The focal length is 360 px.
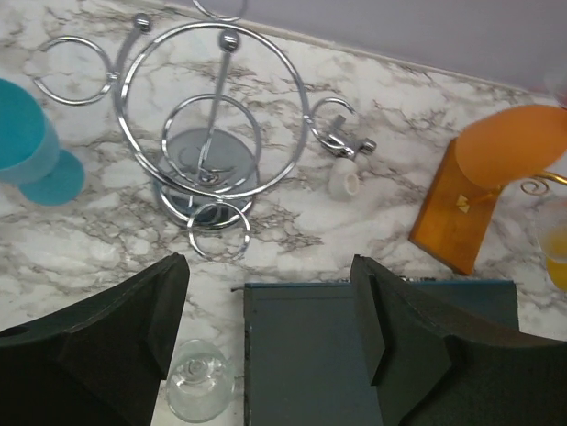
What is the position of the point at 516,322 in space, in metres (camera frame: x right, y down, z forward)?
(0.377, 0.177, 0.570)

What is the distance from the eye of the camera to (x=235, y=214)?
490 mm

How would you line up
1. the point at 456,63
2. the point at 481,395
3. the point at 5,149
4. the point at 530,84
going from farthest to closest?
1. the point at 530,84
2. the point at 456,63
3. the point at 5,149
4. the point at 481,395

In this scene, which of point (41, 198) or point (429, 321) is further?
point (41, 198)

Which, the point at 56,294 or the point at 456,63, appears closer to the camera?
the point at 56,294

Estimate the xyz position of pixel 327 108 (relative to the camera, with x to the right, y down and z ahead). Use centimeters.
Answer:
(7.1, -16.8, 58.4)

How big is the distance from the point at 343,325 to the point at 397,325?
41.1 centimetres

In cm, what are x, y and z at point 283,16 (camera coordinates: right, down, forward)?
(-0.1, -30.7, 56.4)

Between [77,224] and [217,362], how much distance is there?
0.246 m

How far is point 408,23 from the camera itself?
1.871 feet

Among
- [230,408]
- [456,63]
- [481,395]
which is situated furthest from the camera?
[456,63]

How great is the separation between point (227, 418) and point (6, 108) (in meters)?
0.426

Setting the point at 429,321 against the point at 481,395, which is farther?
the point at 429,321

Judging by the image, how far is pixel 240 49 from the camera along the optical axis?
557 mm

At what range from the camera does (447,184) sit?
0.605 m

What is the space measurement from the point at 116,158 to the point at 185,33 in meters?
0.217

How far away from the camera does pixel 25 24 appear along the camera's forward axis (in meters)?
0.471

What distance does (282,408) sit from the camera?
0.442 meters

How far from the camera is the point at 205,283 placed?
18.98 inches

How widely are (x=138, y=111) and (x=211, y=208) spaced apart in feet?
0.554

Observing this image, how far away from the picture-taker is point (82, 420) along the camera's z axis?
7.5cm

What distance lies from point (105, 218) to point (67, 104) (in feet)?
0.515

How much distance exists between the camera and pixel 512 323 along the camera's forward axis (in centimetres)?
56.6
